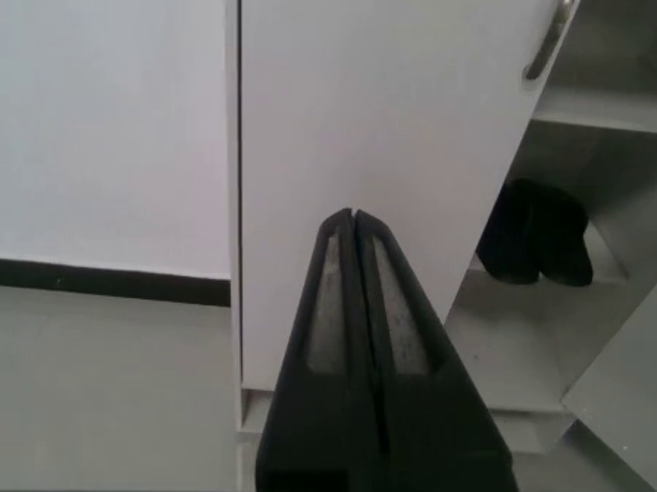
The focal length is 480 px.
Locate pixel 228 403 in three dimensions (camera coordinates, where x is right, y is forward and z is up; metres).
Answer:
(-0.139, 0.659, -0.217)

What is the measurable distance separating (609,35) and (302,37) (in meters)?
0.39

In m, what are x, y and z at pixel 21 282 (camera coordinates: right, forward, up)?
(-0.485, 0.739, -0.058)

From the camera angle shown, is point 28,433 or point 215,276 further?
point 215,276

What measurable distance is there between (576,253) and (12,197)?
71.5 centimetres

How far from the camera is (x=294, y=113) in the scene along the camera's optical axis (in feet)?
1.05

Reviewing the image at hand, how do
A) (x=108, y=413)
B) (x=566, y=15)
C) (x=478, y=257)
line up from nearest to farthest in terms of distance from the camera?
(x=566, y=15) < (x=478, y=257) < (x=108, y=413)

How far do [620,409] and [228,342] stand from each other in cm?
51.0

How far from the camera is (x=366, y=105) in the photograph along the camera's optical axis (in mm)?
320

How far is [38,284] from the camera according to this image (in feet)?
2.43

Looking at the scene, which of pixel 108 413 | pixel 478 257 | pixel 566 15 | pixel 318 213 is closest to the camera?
pixel 566 15

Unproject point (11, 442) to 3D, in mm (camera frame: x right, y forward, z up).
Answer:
(-399, 586, -247)

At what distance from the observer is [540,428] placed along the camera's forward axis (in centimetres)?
65.9

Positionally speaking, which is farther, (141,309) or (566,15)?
(141,309)

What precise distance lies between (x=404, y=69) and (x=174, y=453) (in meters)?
0.54

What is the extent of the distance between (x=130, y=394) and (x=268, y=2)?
562 mm

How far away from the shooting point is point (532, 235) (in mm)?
530

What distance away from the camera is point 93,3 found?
0.49 metres

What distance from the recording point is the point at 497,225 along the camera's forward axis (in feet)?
1.75

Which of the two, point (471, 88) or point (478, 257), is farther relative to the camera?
point (478, 257)

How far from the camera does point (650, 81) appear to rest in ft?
1.54

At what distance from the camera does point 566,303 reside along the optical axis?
620 mm

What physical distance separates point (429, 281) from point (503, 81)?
186mm
